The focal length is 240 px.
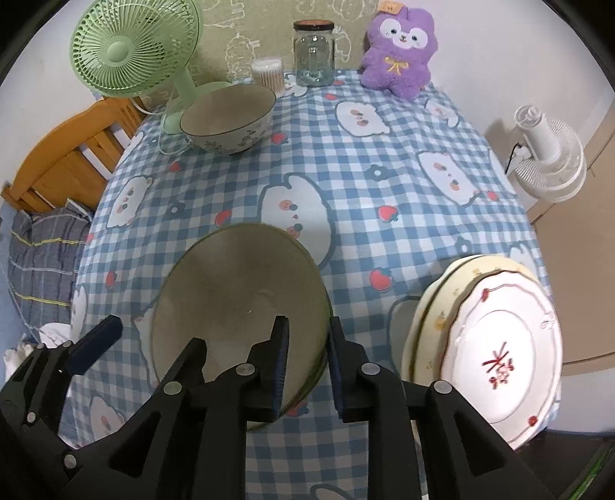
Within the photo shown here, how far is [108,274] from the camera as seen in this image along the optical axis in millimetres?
237

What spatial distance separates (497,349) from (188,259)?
0.281 m

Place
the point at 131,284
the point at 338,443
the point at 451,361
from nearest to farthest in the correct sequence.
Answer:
the point at 451,361
the point at 338,443
the point at 131,284

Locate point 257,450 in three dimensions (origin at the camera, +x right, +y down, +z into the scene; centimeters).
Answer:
(-4.4, 17.1, 16.6)

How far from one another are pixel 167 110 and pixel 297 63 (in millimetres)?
270

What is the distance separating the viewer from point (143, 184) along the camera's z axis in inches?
11.38

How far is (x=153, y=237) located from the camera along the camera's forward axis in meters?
0.252

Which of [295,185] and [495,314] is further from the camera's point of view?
[295,185]

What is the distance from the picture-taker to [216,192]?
271 mm

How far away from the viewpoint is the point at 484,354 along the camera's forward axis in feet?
0.531

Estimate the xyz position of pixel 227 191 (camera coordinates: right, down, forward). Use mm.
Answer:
(-96, -89, 270)

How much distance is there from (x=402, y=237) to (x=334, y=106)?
0.852 feet

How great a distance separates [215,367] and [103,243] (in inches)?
11.30

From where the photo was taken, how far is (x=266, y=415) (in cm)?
6.2

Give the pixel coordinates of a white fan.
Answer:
(549, 158)

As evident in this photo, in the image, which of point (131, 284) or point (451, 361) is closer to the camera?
point (451, 361)

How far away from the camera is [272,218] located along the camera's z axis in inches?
9.91

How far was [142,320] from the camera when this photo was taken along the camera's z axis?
21.4cm
